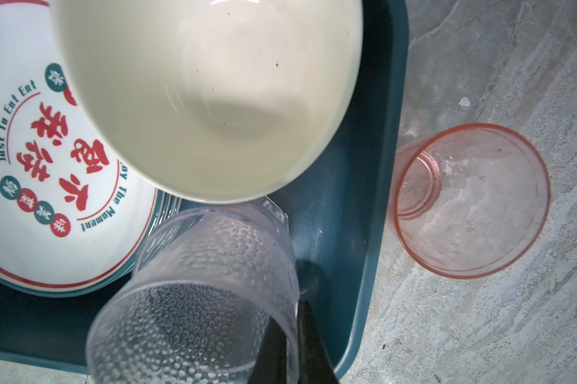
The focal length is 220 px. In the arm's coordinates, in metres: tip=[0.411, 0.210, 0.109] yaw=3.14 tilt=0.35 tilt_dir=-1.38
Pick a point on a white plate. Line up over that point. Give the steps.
White plate: pixel (65, 207)
Going straight down, the gripper lands at: (296, 235)
Error right in the picture ≈ -0.184 m
Error up in the picture ≈ 0.028 m
Picture right, in the arm's axes = (cos(yaw), sin(yaw)) = (cos(3.14), sin(3.14)) = (-1.000, 0.002)
Picture up, in the arm's axes = (-sin(yaw), cos(yaw)) = (-0.002, -1.000)
Move = error right × picture right + error up × picture up = -0.184 × (-1.000, 0.002) + 0.028 × (-0.002, -1.000) = (0.184, -0.028) m
Goal = tip + move = (0.411, 0.210) + (0.184, -0.028) = (0.595, 0.182) m
Distance to move = √(0.184² + (-0.028)²) = 0.186 m
Lined up before the move (within 0.02 m)? 0.186 ≥ 0.02, so no
